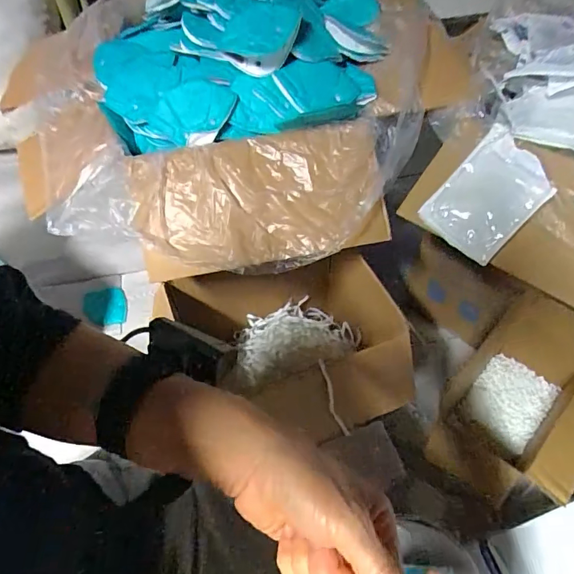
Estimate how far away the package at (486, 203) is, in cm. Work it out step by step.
Endpoints: (531, 152), (449, 245)
True span ~ 18.3 cm
Apparent span = sqrt((531 - 449)**2 + (245 - 152)**2) = 124 px
Focal length ~ 450 px
Depth = focal length * true span / apparent span = 450 * 18.3 / 124 = 66.4 cm
